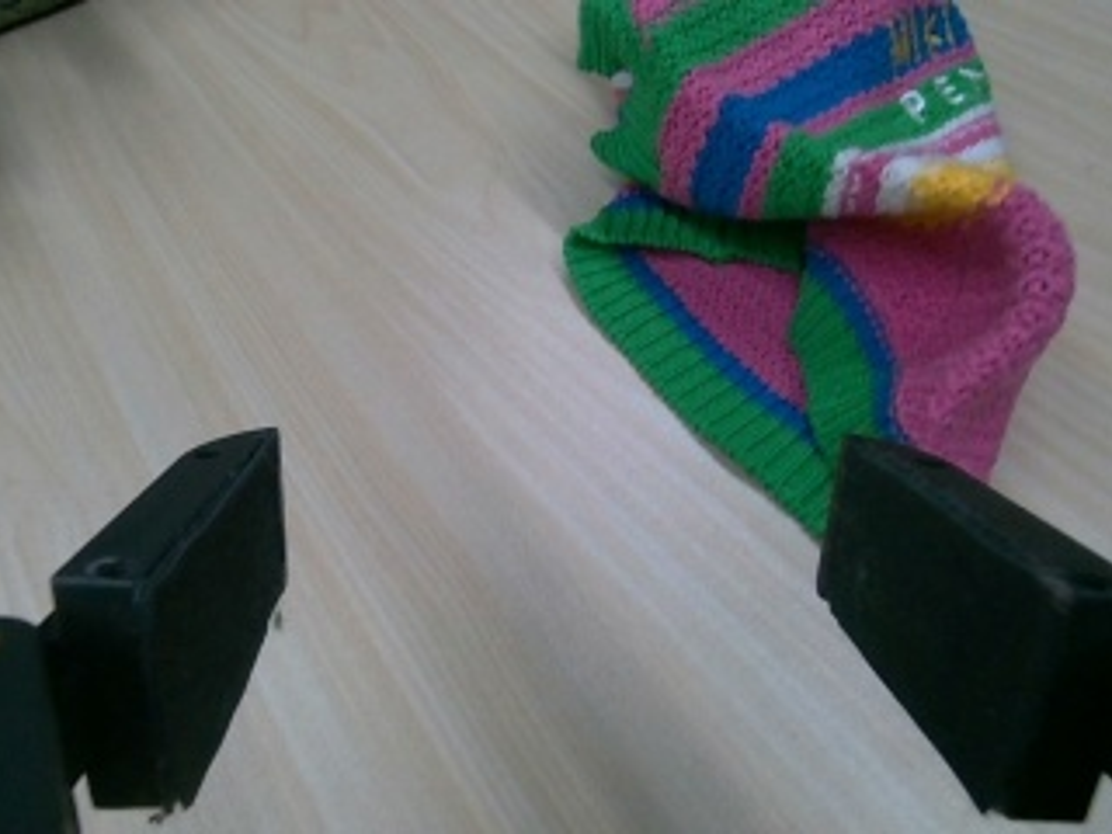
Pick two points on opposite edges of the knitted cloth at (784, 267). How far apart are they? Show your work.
True size ≈ 12.0 cm
Endpoints: (568, 267), (1072, 267)
Size in pixels = 1072 - 568 = 504 px
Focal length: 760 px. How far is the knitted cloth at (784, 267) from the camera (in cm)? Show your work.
Distance from the camera = focal length · true size / size in pixels = 760 · 12.0 / 504 = 18.1 cm
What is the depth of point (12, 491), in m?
0.215
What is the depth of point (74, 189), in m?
0.284
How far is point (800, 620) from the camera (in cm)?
16.9
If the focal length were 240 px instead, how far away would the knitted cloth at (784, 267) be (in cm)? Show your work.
Distance from the camera = focal length · true size / size in pixels = 240 · 12.0 / 504 = 5.7 cm
